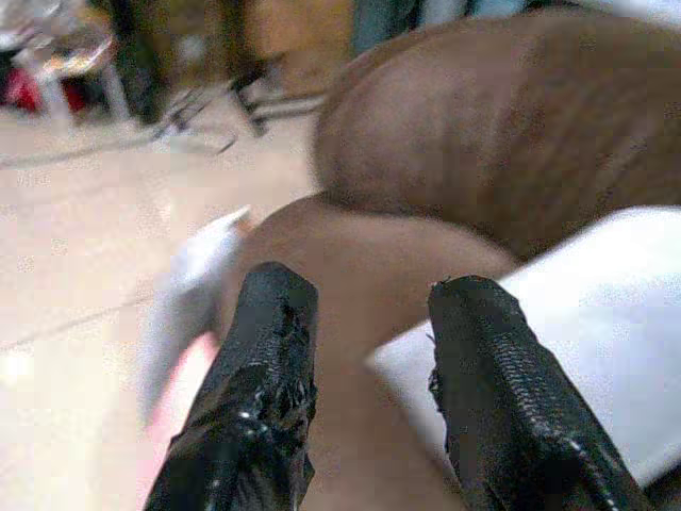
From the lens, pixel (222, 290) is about 68.6cm away.
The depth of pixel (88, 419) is 87.1cm.
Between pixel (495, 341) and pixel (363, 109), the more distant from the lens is pixel (363, 109).
